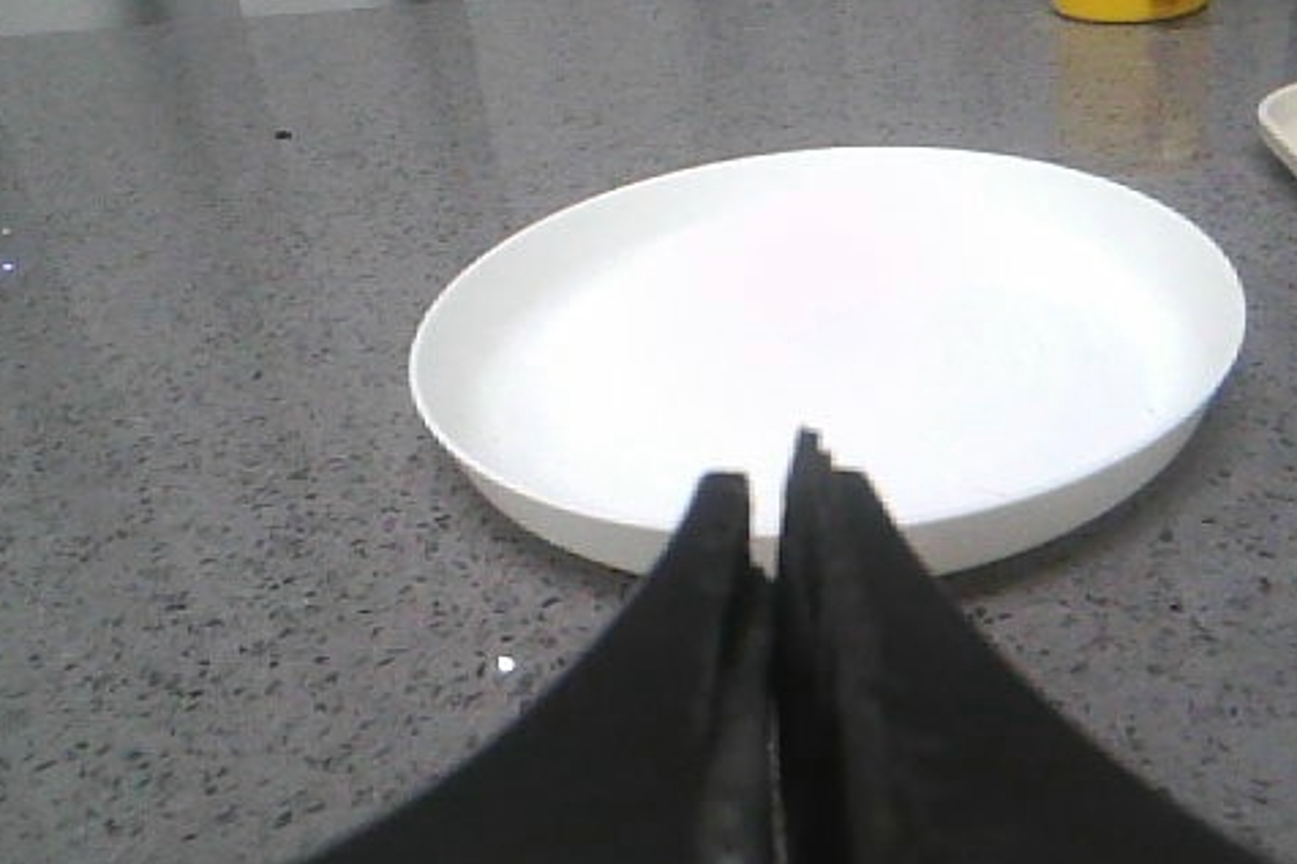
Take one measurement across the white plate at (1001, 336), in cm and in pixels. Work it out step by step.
Physical size ≈ 17.3 cm
Opposite edges: (412, 359), (1232, 359)
Size in the image = 1232 - 412 = 820 px
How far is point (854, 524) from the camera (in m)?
0.11
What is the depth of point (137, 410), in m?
0.33
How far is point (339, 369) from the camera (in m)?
0.34
